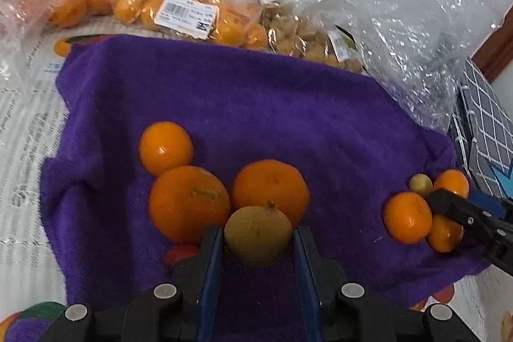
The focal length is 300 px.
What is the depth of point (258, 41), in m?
0.293
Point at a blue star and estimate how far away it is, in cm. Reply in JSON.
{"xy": [510, 182], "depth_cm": 32.6}
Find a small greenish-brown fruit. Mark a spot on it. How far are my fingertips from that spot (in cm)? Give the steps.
Where the fingertips would meet: pixel (257, 236), depth ≈ 13.1 cm
Small greenish-brown fruit: pixel (257, 234), depth ≈ 11.1 cm
Ahead = object depth - fingertip depth = 11.1 - 13.1 = -2.0 cm
Right of the fingertips ≈ 0.0 cm
Down from the fingertips ≈ -0.6 cm
Total distance = √(ahead² + right² + down²) = √((-2.0)² + 0.0² + (-0.6)²) = 2.1 cm
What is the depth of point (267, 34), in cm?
30.5
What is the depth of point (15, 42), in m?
0.166
